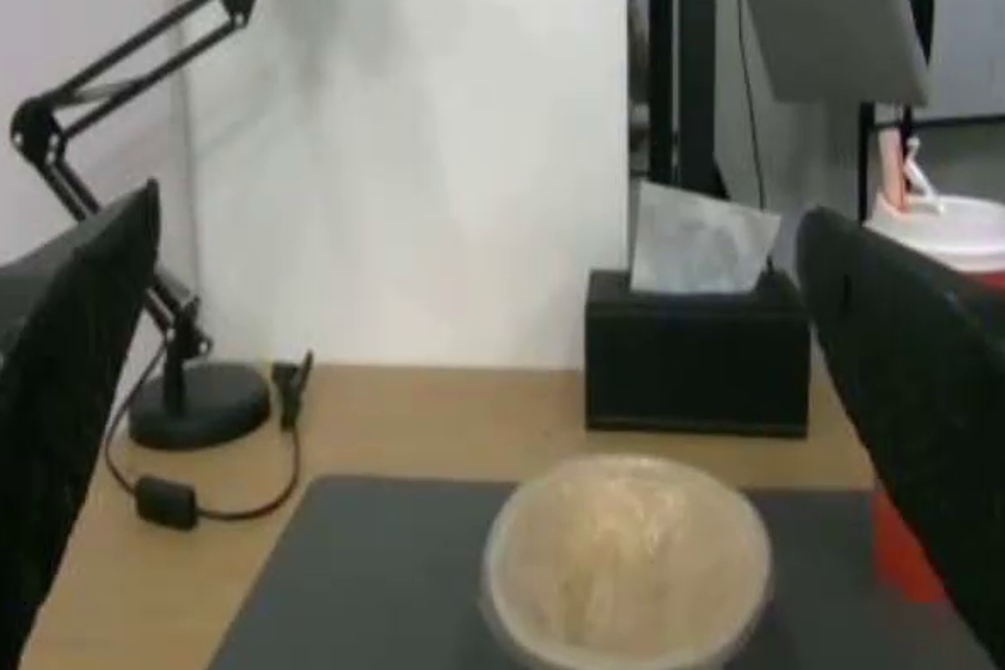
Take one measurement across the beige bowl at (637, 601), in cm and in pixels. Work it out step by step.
True size ≈ 14.7 cm
Opposite edges: (498, 518), (730, 658)
Size in the image = √((730 - 498)² + (658 - 518)²) = 271 px
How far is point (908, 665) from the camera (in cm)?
47.4
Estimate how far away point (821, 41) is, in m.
1.979
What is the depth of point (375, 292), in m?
0.997
